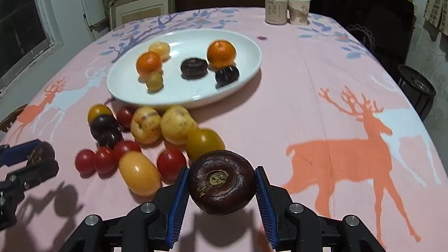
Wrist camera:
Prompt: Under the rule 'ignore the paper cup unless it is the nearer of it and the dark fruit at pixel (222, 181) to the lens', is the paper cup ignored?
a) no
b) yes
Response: b)

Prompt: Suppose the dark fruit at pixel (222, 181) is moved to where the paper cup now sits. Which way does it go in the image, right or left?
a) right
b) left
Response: a)

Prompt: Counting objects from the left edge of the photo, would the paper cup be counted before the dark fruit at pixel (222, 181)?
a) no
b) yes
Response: a)

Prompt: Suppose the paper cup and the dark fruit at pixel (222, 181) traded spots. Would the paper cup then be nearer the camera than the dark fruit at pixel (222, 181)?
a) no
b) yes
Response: b)

